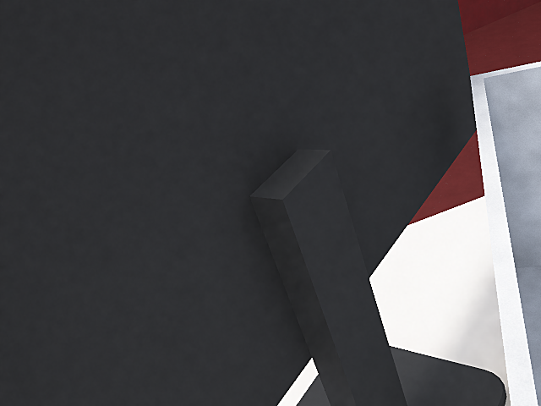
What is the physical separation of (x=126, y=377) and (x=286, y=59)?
0.689 ft

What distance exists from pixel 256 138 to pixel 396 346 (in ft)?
1.087

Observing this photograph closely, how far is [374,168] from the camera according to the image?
0.485m

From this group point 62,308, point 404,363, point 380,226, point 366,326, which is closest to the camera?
point 62,308

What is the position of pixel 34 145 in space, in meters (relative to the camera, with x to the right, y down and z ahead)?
(-0.100, -0.024, 0.264)

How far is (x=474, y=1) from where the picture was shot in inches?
146.34

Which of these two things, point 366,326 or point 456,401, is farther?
point 456,401

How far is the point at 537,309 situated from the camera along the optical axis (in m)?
0.598

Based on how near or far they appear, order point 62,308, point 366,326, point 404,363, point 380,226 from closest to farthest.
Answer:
point 62,308
point 366,326
point 380,226
point 404,363

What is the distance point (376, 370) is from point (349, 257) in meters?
0.099

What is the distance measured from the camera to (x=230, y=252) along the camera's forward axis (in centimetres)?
36.4

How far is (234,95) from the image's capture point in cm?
35.6

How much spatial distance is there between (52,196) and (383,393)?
30.4 centimetres

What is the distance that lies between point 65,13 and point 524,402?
25.8 cm

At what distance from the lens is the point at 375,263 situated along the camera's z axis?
1.635 feet

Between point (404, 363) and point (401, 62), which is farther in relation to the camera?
point (404, 363)

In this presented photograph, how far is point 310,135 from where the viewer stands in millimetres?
416

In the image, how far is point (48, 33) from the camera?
0.869ft

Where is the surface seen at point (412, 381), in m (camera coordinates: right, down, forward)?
(0.128, 0.161, 0.562)

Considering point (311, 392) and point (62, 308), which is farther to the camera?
point (311, 392)

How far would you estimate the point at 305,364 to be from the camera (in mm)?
433

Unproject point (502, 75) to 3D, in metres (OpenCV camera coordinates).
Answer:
(0.202, -0.111, 0.546)

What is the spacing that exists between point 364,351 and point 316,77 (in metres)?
0.194
